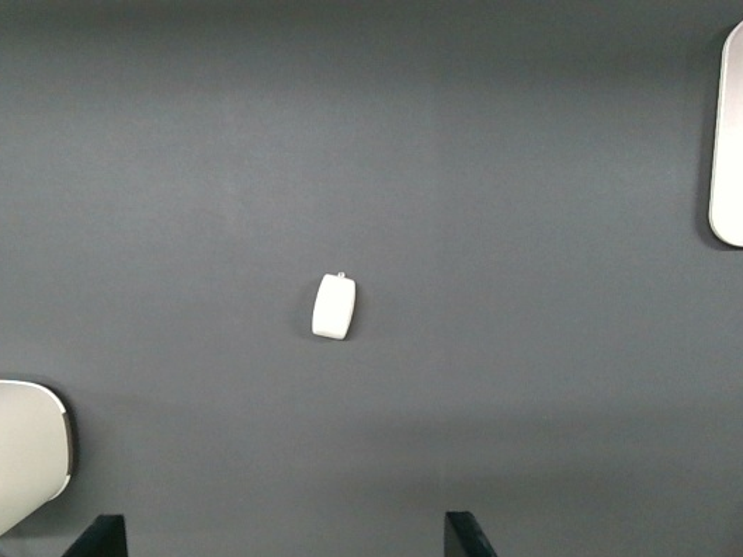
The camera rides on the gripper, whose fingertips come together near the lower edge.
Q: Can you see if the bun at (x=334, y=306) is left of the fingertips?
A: No.
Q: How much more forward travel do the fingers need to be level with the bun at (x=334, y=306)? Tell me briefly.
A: Roughly 38.3 cm.
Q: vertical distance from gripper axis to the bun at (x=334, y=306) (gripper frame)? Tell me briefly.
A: A correction of 6.5 cm up.
